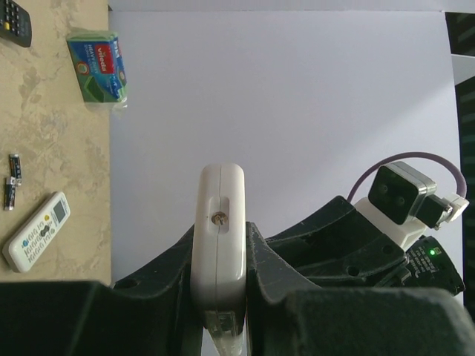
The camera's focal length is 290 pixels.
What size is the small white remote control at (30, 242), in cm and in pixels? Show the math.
True size ≈ 12.8 cm
Edge pixels: (10, 265), (67, 201)
Apparent size = √((67 − 10)² + (265 − 201)²) = 86 px
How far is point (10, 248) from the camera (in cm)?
35.0
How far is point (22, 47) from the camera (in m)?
0.404
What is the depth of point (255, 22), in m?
0.788
